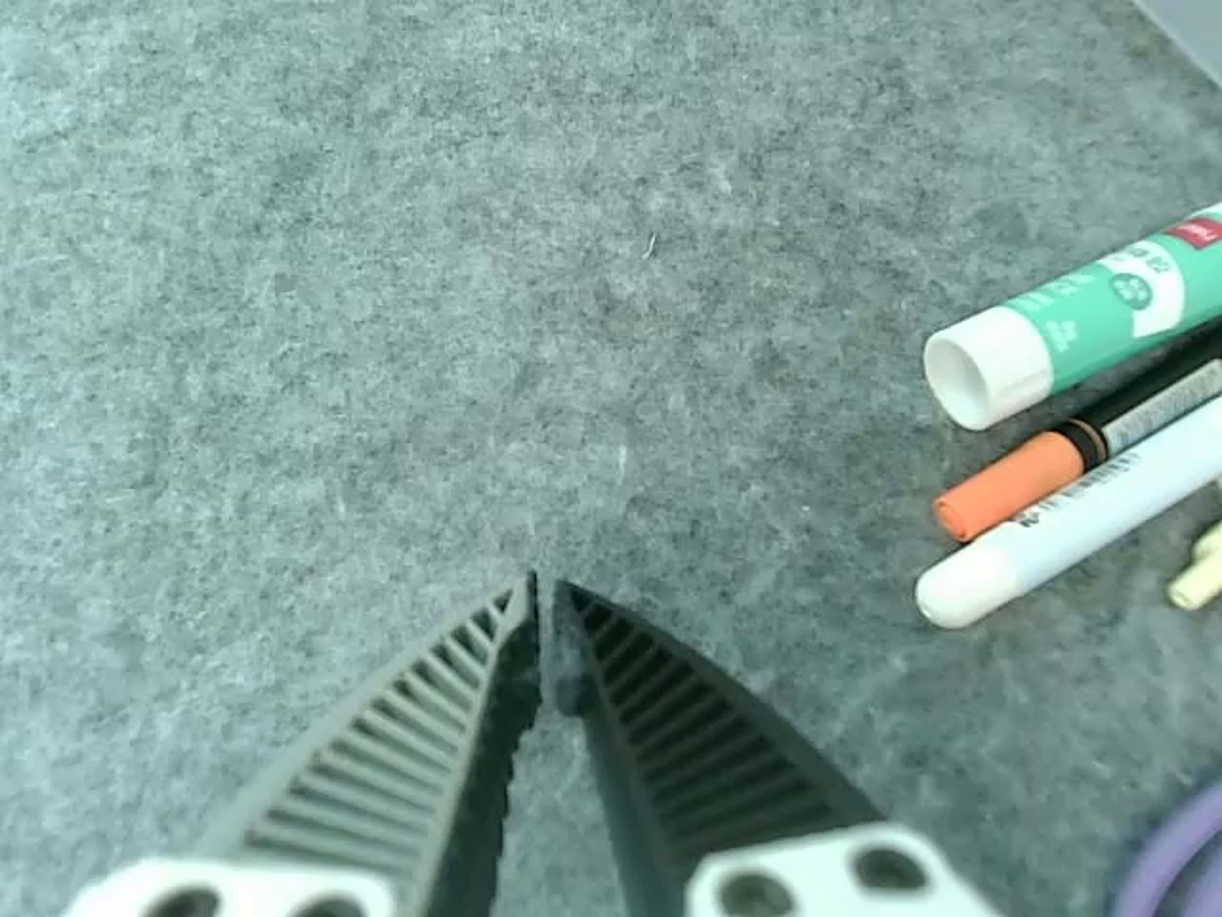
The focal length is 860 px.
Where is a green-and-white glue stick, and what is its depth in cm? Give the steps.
Position in the image: (1089, 316)
Edge pixels: (1066, 275), (1108, 365)
Span in pixels = sqrt((1108 - 1066)^2 + (365 - 275)^2) = 99 px
Physical span ≈ 1.8 cm
Depth = focal length * physical span / span in pixels = 860 * 1.8 / 99 = 15.6 cm
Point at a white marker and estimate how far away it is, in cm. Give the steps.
Position in the image: (1070, 541)
Edge pixels: (1062, 489), (1098, 549)
Span in pixels = sqrt((1098 - 1062)^2 + (549 - 489)^2) = 70 px
Physical span ≈ 1.2 cm
Depth = focal length * physical span / span in pixels = 860 * 1.2 / 70 = 14.7 cm
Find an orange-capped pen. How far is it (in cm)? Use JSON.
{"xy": [1070, 453], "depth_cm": 15.4}
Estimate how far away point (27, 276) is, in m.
0.173
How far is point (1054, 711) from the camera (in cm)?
15.0
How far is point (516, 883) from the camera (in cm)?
14.2
